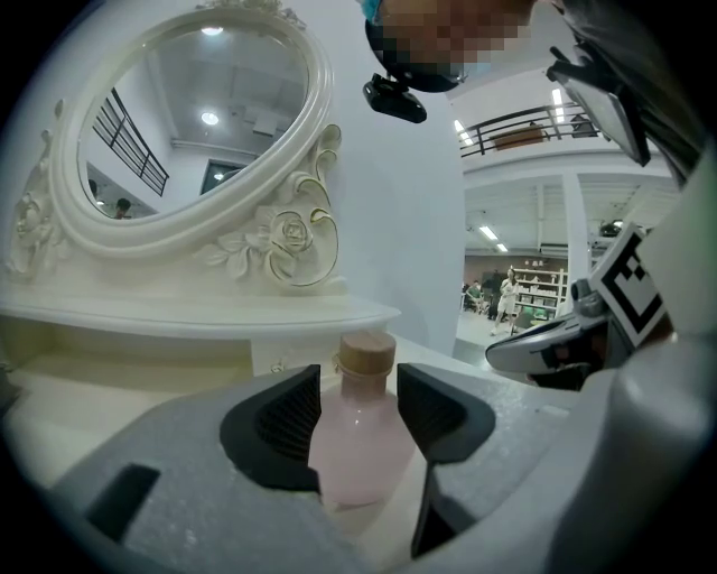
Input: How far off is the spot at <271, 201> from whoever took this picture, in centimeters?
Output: 22.7 cm.
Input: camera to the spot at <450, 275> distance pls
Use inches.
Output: 25.3 in.
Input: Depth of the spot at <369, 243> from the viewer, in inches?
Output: 15.1 in.
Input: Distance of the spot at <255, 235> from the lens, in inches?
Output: 8.6 in.
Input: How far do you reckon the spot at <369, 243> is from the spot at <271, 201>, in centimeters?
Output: 22.4 cm.
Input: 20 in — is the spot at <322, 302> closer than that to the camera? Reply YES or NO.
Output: YES.
